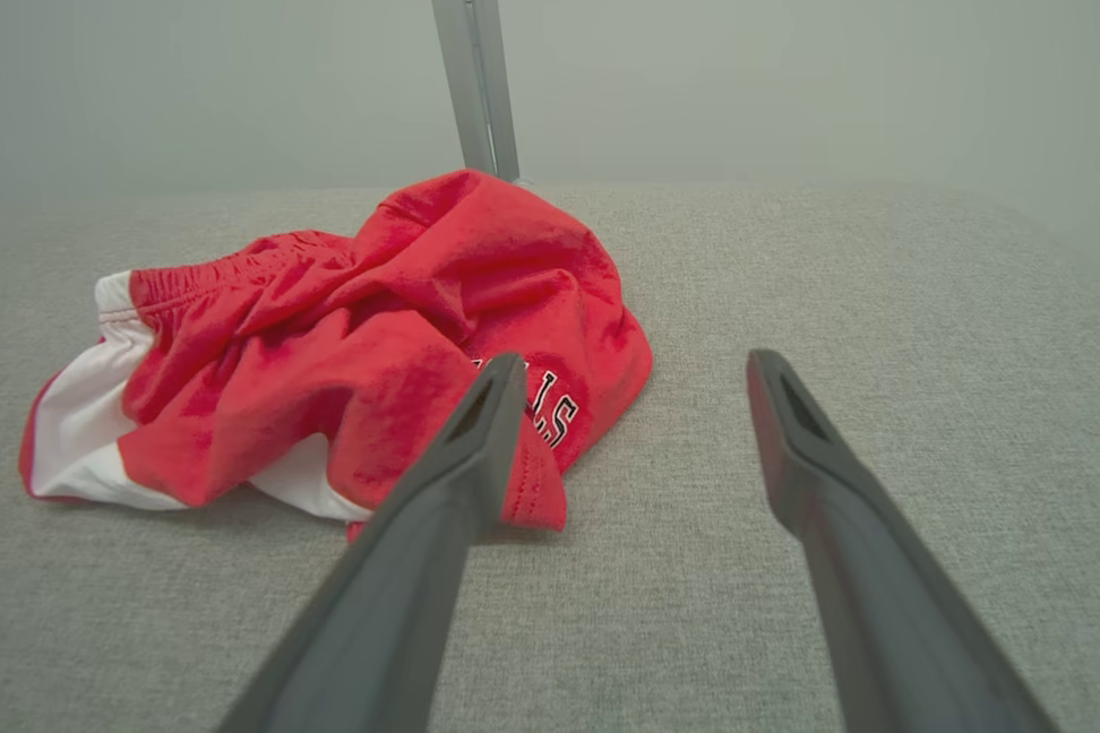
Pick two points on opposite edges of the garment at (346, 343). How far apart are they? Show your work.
Actual size: about 22.2 cm
Edges: (102, 334), (650, 355)
Size in the image = sqrt((650 - 102)^2 + (355 - 334)^2) = 548 px
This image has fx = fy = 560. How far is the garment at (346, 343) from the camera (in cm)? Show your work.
Distance from the camera = focal length * actual size / size in the image = 560 * 22.2 / 548 = 22.7 cm
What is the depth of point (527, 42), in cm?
63.9
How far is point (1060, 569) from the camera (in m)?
0.189
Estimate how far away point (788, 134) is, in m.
0.699
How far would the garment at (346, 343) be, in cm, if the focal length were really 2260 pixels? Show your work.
Distance from the camera = focal length * actual size / size in the image = 2260 * 22.2 / 548 = 91.6 cm
